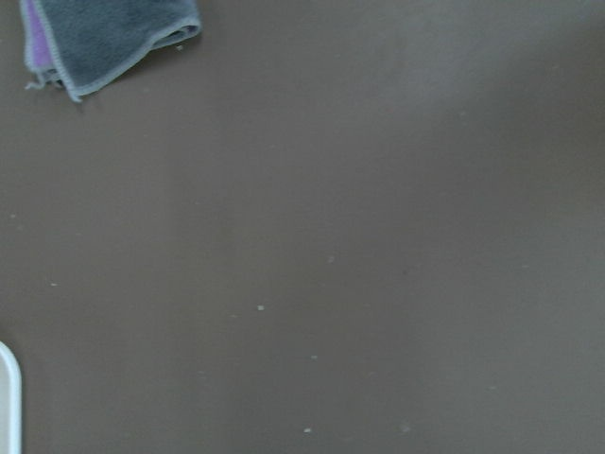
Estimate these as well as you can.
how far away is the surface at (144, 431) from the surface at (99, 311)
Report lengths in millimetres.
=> Looks like 85 millimetres.
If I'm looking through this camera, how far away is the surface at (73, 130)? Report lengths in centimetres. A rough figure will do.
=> Depth: 31 centimetres.
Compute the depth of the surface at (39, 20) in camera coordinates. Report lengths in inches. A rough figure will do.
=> It's about 12 inches away.
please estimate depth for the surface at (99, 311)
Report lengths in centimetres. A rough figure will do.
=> 30 centimetres or so.
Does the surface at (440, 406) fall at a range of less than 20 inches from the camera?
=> Yep
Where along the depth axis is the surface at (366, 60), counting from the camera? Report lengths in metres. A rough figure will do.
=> Depth: 0.29 metres.
